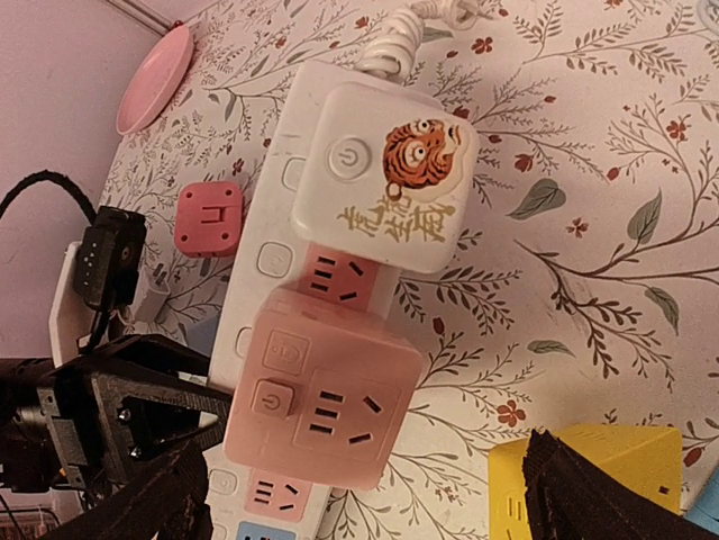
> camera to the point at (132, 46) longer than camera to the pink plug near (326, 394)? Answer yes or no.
yes
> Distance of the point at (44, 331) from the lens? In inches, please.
about 20.7 in
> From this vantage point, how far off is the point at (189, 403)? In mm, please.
about 162 mm
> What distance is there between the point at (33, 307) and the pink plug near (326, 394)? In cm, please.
about 69.2 cm
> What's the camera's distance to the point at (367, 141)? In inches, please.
about 4.7 in
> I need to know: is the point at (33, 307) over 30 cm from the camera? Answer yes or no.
yes
